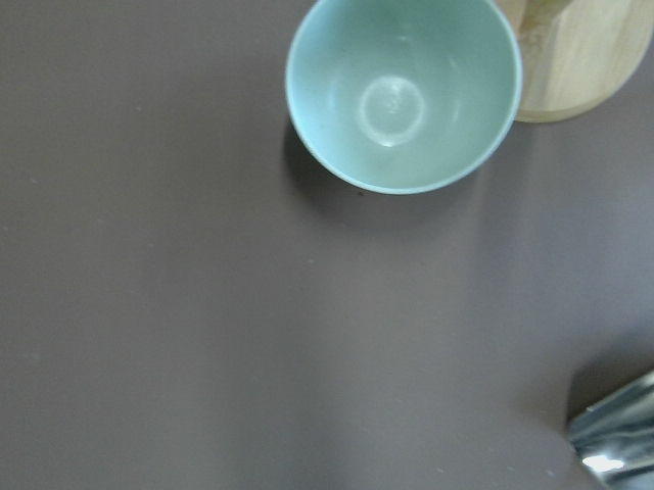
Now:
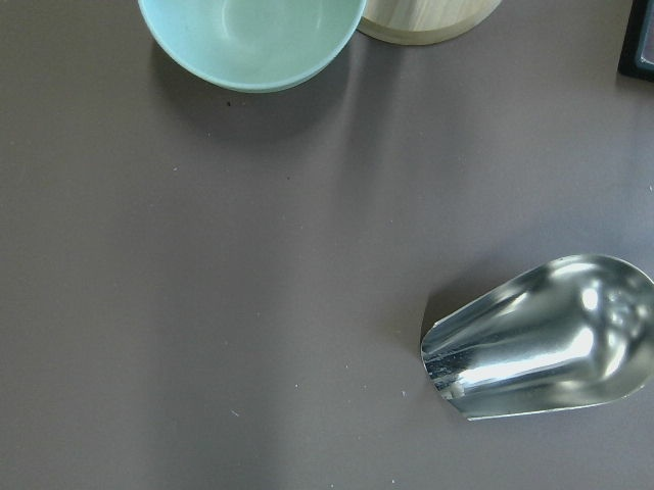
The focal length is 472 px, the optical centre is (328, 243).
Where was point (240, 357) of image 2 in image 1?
[383, 443]
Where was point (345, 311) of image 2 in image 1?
[487, 394]
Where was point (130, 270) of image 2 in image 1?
[271, 359]
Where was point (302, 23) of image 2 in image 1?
[435, 111]
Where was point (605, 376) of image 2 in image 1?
out of view
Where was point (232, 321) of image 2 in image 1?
[373, 406]
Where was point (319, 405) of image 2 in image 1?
[464, 489]
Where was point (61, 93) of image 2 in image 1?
[197, 190]
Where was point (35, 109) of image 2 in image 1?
[173, 207]
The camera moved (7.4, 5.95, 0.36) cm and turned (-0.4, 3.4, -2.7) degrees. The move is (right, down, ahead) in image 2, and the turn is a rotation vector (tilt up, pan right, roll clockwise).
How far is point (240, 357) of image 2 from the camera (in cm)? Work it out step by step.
Same point in image 1: (383, 443)
Lens distortion: small
Corrected for the turn = (383, 443) rotated by (0.4, -3.4, 2.7) degrees = (345, 440)
Shift in x = 345 - 240 = 105 px
Pixels from centre = 345 - 328 = 17 px
Depth = (focal length * move right - pixels from centre * move ahead) / shift = (472 * 7.4 - 17 * 0.36) / 105 = (3492.8 - 6.12) / 105 = 3486.68 / 105 = 33.2 cm
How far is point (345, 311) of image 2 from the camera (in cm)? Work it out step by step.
Same point in image 1: (487, 394)
Lens distortion: small
Corrected for the turn = (487, 394) rotated by (0.4, -3.4, 2.7) degrees = (449, 394)
Shift in x = 449 - 345 = 104 px
Pixels from centre = 449 - 328 = 121 px
Depth = (focal length * move right - pixels from centre * move ahead) / shift = (472 * 7.4 - 121 * 0.36) / 104 = (3492.8 - 43.56) / 104 = 3449.24 / 104 = 33.2 cm
